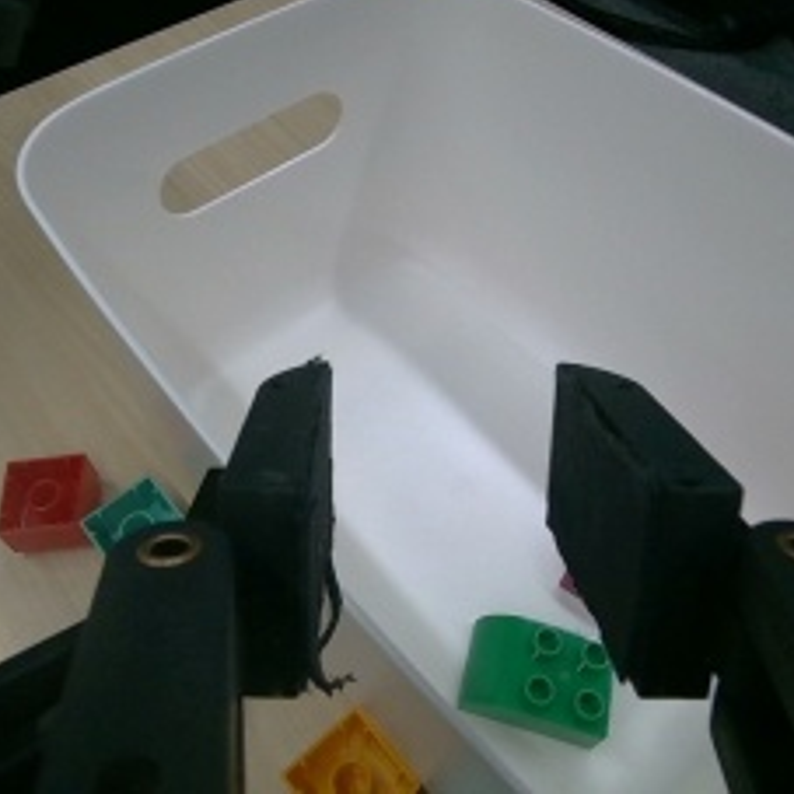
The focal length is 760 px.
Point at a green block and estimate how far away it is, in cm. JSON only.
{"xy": [536, 676], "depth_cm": 24.8}
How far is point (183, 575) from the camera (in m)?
0.065
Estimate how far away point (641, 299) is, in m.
0.294
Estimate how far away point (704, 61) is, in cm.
159.3
